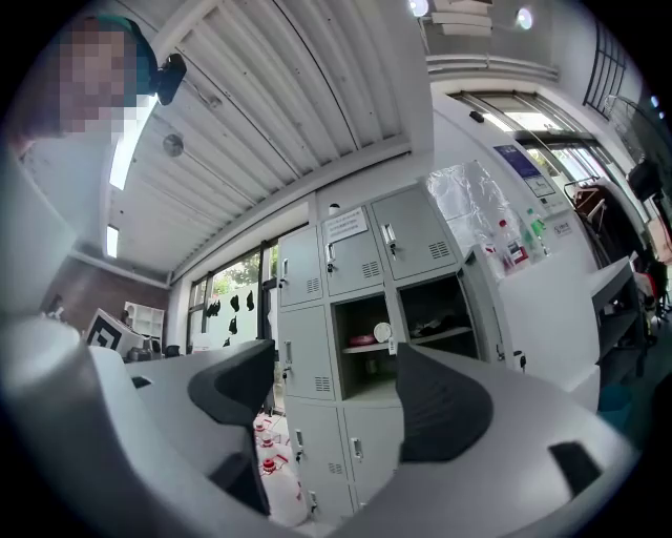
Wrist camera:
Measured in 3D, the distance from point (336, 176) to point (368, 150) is 42.5 centimetres.
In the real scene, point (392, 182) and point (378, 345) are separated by 133.8 centimetres, point to point.
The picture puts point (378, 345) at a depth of 59.9 centimetres.
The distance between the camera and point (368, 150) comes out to 141.3 centimetres.
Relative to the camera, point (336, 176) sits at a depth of 154.4 centimetres.
